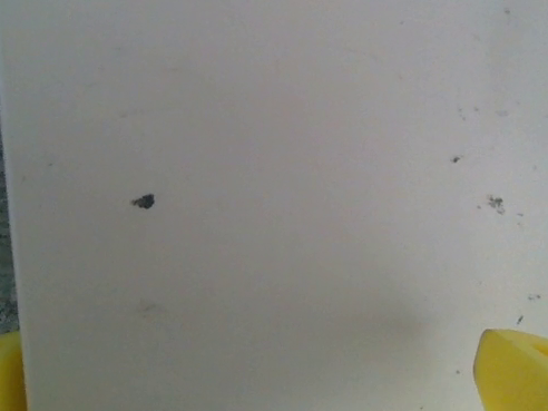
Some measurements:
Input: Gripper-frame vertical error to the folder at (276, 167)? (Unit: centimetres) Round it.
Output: up by 4
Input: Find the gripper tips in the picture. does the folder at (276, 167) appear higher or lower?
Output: higher
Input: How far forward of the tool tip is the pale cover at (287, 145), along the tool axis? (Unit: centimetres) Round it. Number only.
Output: 2
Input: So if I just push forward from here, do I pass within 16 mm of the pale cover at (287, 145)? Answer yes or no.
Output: no
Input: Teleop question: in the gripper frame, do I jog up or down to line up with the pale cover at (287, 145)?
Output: up
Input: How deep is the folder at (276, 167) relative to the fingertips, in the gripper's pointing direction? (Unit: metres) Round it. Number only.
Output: 0.02
